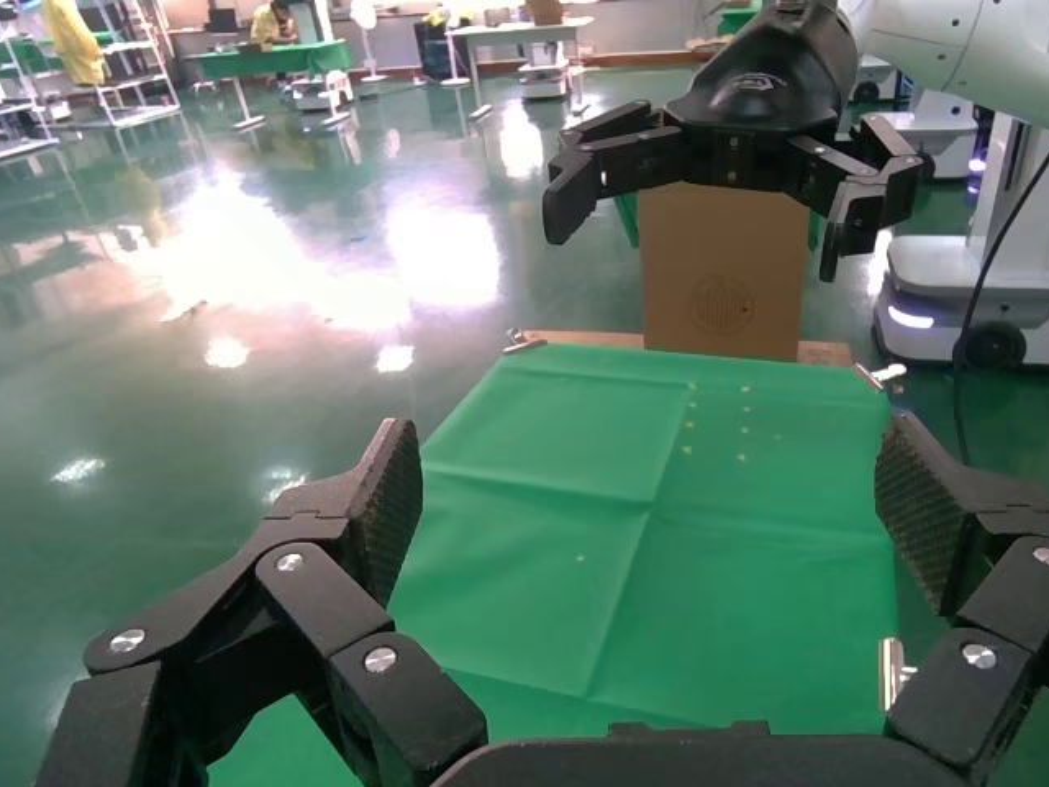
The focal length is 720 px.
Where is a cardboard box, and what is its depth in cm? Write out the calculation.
Position in the image: (723, 238)
Endpoints: (641, 263), (803, 278)
Apparent span = sqrt((803 - 641)^2 + (278 - 263)^2) = 163 px
Real span ≈ 37.4 cm
Depth = focal length * real span / apparent span = 720 * 37.4 / 163 = 165.2 cm
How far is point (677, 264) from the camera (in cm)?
166.7
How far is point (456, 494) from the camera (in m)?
0.828
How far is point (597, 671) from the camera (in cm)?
62.7
